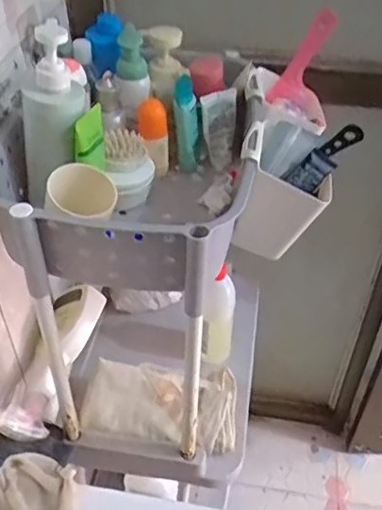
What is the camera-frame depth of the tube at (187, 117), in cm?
75.0
